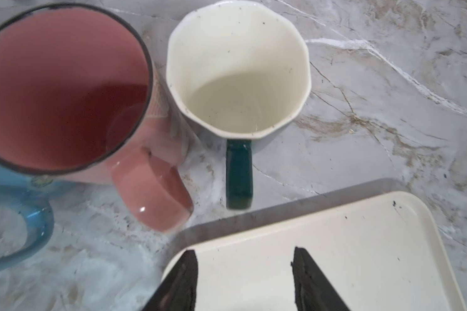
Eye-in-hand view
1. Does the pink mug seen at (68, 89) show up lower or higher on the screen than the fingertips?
In the picture, the pink mug seen at (68, 89) appears higher than the fingertips.
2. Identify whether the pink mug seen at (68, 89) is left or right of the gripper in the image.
I'd say left.
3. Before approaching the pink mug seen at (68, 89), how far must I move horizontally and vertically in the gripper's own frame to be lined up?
Move 115 mm left and 55 mm up.
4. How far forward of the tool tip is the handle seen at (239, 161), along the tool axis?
Around 43 mm to go.
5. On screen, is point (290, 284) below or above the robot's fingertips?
Point (290, 284) appears below the robot's fingertips in the image.
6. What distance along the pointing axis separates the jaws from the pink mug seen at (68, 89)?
The pink mug seen at (68, 89): 77 mm.
